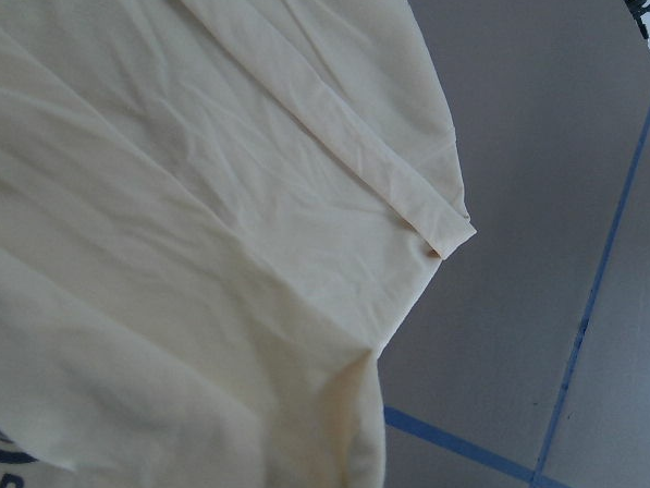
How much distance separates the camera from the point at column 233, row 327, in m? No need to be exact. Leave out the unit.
0.22

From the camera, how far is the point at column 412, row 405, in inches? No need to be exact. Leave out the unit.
12

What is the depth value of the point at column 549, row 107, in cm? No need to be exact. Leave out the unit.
38

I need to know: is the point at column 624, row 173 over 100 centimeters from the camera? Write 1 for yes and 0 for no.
0

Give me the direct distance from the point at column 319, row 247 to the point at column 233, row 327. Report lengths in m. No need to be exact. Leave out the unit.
0.06

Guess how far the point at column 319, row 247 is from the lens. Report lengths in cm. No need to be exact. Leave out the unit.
25

